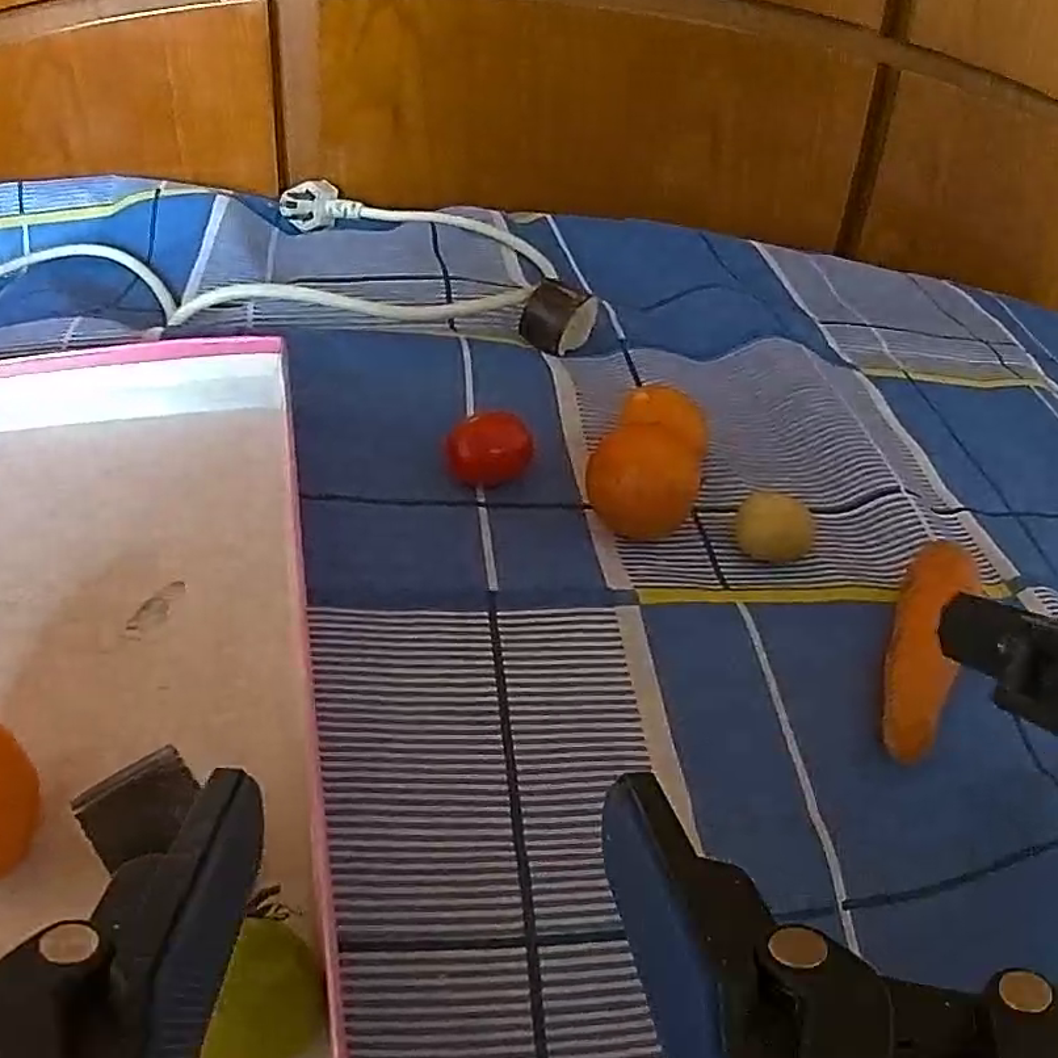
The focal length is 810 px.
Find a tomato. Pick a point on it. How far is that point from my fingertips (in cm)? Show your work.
Where the fingertips would meet: at (427, 784), depth ≈ 13.1 cm
Tomato: at (490, 449), depth ≈ 27.2 cm
Forward = object depth - fingertip depth = 27.2 - 13.1 = 14.1 cm
Right of the fingertips ≈ 2.1 cm
Down from the fingertips ≈ -7.7 cm
Straight-line distance = √(forward² + right² + down²) = √(14.1² + 2.1² + (-7.7)²) = 16.2 cm
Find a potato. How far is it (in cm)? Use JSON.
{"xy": [775, 528], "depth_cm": 25.2}
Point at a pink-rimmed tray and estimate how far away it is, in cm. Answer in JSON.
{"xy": [229, 605], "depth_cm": 23.1}
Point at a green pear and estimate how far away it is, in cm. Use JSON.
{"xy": [263, 1000], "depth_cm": 12.8}
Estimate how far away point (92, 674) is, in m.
0.209
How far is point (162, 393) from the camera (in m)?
0.295
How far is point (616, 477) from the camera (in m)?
0.252
